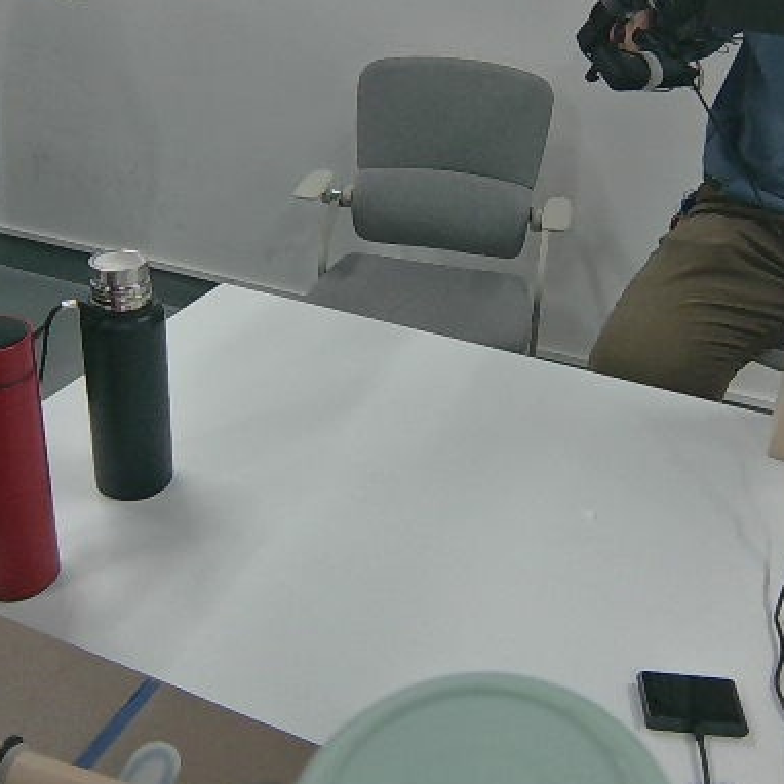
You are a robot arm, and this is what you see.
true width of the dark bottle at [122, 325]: 6.7cm
